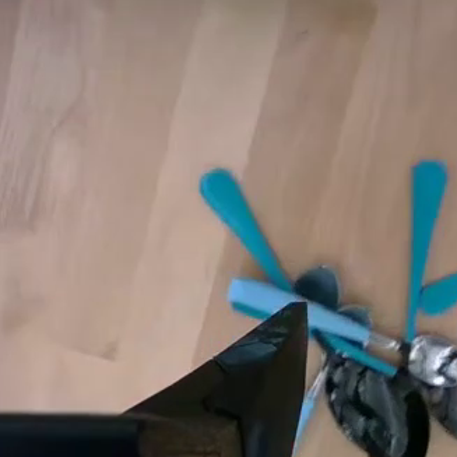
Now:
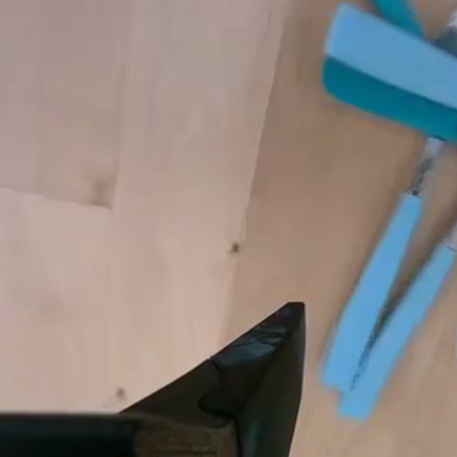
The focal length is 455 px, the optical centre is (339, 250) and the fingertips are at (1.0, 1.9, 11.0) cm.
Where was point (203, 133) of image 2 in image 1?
[170, 325]
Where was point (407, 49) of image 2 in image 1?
[276, 296]
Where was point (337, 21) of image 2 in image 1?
[231, 287]
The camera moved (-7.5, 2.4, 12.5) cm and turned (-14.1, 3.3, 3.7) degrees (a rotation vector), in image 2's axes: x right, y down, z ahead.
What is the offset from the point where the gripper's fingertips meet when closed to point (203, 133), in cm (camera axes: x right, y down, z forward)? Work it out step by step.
Match in image 1: (170, 325)
Lens distortion: small
Without the rotation = (170, 325) rotated by (14.1, -3.3, -3.7) degrees = (144, 224)
Disparity in y = 224 − 133 = 91 px
Pixels from centre = 224 − 250 = -26 px
Depth = (focal length × move down − pixels from centre × move ahead) ÷ disparity = (455 × 2.4 − (-26) × 12.5) ÷ 91 = (1092 − (-325)) ÷ 91 = 1417 ÷ 91 = 15.6 cm
Right of the camera = (x − centre x) × depth ÷ focal length = (203 − 339) × 15.6 ÷ 455 = -4.7 cm
Down from the camera = (y − centre y) × depth ÷ focal length = (133 − 250) × 15.6 ÷ 455 = -4.0 cm
Offset = (right, down, depth) − fingertips = (-4.7, -4.0, 15.6) − (1.0, 1.9, 11.0) = (-5.7, -5.9, 4.6) cm
Would the fingertips close on that exact spot? no
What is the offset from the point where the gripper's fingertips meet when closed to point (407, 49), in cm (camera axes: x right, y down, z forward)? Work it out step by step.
Match in image 1: (276, 296)
Lens distortion: small
Without the rotation = (276, 296) rotated by (14.1, -3.3, -3.7) degrees = (248, 188)
Disparity in x = 248 − 407 = -159 px
Pixels from centre = 248 − 339 = -91 px
Depth = (focal length × move right − pixels from centre × move ahead) ÷ disparity = (455 × (-7.5) − (-91) × 12.5) ÷ (-159) = (-3412.5 − (-1137.5)) ÷ (-159) = -2275 ÷ (-159) = 14.3 cm
Right of the camera = (x − centre x) × depth ÷ focal length = (407 − 339) × 14.3 ÷ 455 = 2.1 cm
Down from the camera = (y − centre y) × depth ÷ focal length = (49 − 250) × 14.3 ÷ 455 = -6.3 cm
Offset = (right, down, depth) − fingertips = (2.1, -6.3, 14.3) − (1.0, 1.9, 11.0) = (1.1, -8.2, 3.3) cm
Would the fingertips close on that exact spot? no
